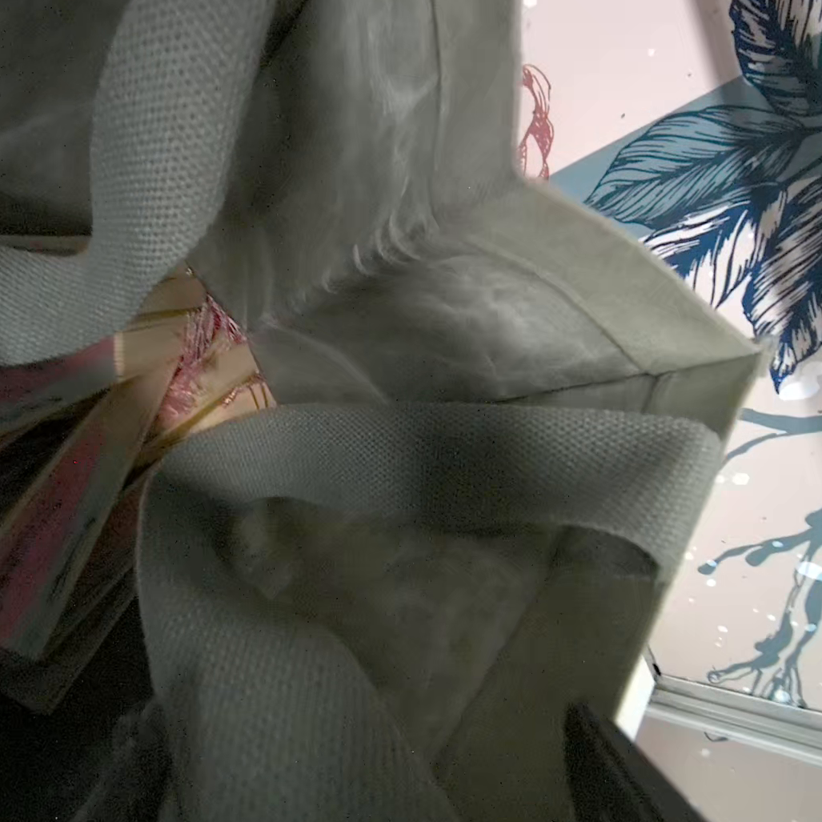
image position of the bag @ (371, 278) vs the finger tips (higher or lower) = higher
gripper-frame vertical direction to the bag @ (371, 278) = up
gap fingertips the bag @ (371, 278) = 4.7 inches
